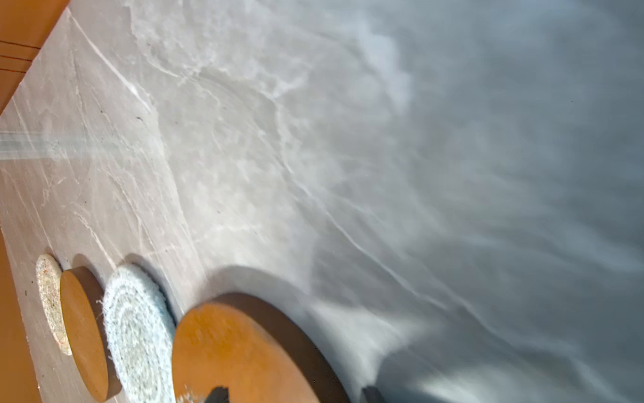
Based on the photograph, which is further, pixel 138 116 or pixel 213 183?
pixel 138 116

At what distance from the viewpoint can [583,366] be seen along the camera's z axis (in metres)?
0.065

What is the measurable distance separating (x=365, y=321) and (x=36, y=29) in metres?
0.363

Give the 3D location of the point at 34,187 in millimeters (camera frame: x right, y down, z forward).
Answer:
(-311, -14, 322)

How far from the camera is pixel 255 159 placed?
0.374ft

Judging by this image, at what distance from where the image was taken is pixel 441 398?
0.082m

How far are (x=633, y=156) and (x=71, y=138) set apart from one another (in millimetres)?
297

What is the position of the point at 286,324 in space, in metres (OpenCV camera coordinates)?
(-0.013, 0.041, 0.109)

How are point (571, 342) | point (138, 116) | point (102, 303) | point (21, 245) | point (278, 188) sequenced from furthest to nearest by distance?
point (21, 245) → point (102, 303) → point (138, 116) → point (278, 188) → point (571, 342)

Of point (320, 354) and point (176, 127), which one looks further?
point (176, 127)

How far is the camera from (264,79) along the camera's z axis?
0.351 feet

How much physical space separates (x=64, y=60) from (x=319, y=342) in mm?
250

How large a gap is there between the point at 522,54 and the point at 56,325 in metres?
0.446

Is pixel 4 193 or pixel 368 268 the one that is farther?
pixel 4 193

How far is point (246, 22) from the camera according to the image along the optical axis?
0.357ft

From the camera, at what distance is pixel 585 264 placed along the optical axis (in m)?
0.064

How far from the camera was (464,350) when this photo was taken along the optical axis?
0.078m

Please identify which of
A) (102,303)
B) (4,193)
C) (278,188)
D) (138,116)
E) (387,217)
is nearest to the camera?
(387,217)

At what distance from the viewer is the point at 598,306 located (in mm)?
63

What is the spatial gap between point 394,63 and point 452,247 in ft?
0.144

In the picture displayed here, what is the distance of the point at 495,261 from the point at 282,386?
7.5 centimetres

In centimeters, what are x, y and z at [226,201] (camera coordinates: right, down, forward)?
(-3.9, 0.0, 12.7)

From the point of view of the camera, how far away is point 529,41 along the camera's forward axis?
6.6 centimetres
